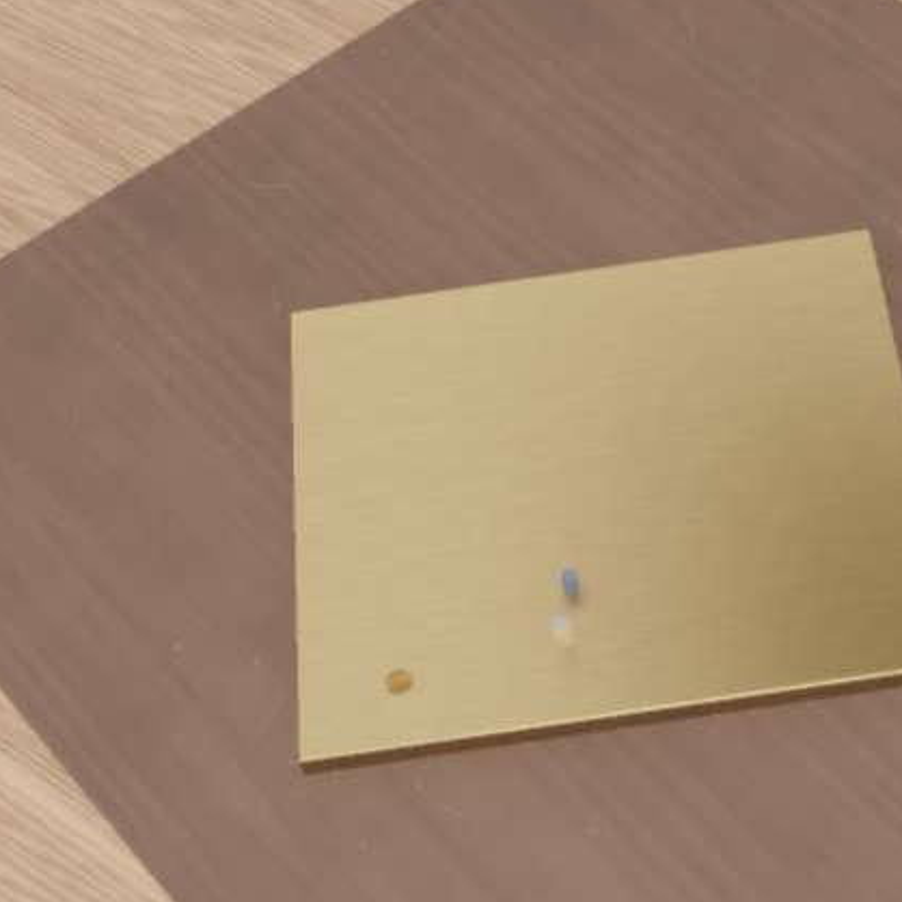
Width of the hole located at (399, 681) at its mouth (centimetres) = 0.9
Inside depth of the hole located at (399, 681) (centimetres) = 0.8
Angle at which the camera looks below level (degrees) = 52
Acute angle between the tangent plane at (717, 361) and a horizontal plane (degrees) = 0
